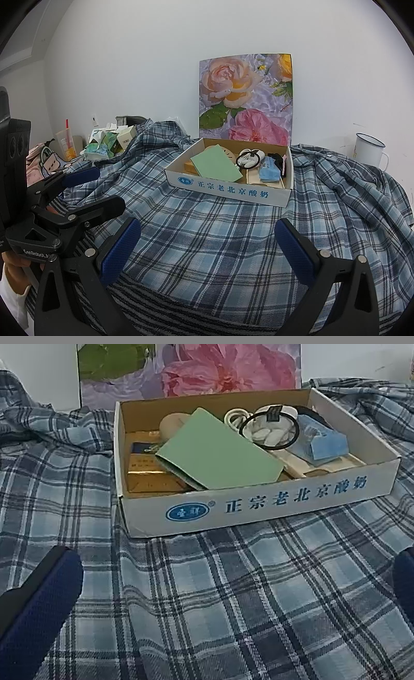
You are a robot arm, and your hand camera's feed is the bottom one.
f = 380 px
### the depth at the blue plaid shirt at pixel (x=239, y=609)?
Depth: 228mm.

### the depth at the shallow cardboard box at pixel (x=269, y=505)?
Depth: 285mm.

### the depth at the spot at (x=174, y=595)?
Depth: 241mm.

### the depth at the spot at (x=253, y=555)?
Depth: 267mm.

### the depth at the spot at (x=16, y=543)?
Depth: 270mm.

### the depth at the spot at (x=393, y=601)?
Depth: 218mm.

